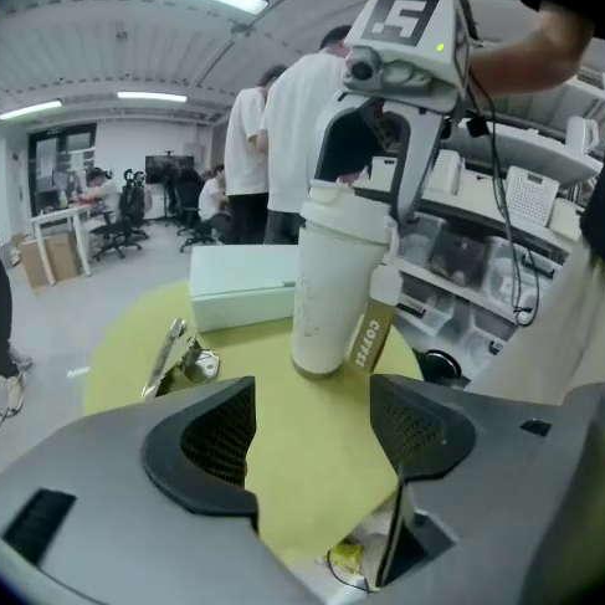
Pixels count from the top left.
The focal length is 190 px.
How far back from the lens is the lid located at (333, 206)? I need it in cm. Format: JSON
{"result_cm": 12.7}

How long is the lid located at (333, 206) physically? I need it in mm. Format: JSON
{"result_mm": 61}

